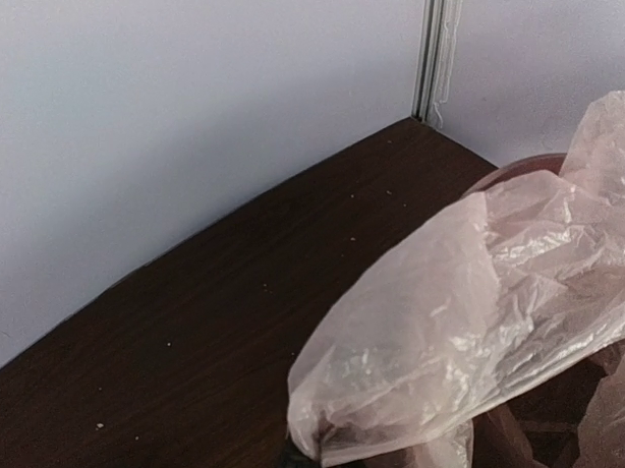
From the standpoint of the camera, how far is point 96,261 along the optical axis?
405 mm

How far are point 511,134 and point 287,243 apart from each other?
18.80 inches

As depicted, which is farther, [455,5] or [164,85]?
[455,5]

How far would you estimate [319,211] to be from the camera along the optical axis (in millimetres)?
510

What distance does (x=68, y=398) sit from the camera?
1.066 ft

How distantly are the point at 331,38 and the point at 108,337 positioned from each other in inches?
20.64

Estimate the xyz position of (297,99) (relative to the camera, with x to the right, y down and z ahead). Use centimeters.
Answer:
(-2.2, -20.1, 48.4)

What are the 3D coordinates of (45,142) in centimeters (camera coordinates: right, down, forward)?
(-28.8, -10.0, 28.4)

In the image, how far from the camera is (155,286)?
0.435 m

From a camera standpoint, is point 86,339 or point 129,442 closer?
point 129,442

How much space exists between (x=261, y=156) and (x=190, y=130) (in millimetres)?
128

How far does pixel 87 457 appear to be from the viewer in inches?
10.98

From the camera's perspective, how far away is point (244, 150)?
479 millimetres

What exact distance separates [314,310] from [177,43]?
1.155 ft

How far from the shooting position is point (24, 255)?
324mm

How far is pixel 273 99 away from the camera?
45.8cm

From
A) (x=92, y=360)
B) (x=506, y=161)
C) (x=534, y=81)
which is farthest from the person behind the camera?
(x=506, y=161)
